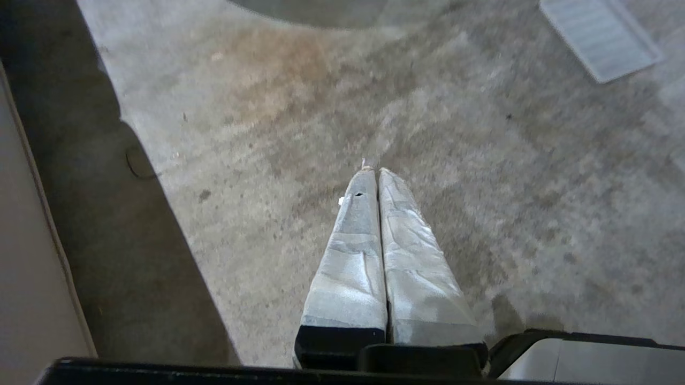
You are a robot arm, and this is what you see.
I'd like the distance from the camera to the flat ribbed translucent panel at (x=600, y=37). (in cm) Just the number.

84.5

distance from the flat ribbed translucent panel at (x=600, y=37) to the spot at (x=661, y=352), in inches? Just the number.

31.0

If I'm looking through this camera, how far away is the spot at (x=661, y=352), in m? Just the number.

0.385

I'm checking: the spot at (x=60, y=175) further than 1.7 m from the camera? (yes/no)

No.

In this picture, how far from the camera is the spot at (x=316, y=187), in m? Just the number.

0.715

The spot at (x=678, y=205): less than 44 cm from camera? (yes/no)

No.

